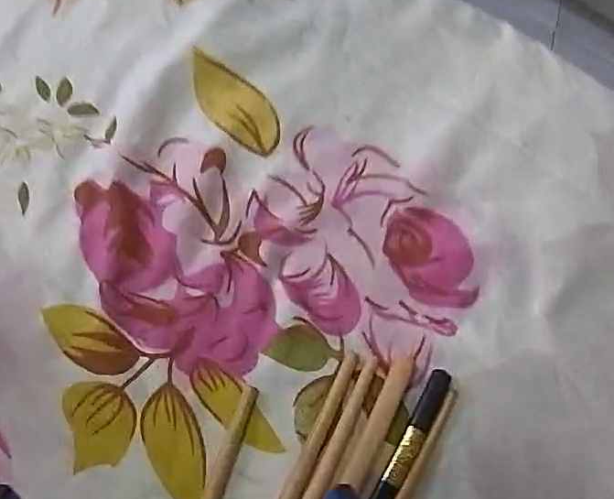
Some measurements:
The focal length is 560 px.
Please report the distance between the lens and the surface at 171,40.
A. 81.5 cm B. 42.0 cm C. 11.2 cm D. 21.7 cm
D. 21.7 cm
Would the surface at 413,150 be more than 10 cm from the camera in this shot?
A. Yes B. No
A. Yes
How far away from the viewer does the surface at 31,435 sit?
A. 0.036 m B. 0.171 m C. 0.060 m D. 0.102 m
B. 0.171 m
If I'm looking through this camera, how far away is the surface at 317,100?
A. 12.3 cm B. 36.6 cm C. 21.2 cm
C. 21.2 cm
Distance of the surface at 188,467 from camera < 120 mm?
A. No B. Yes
A. No
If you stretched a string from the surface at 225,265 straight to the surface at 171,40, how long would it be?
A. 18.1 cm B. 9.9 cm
B. 9.9 cm
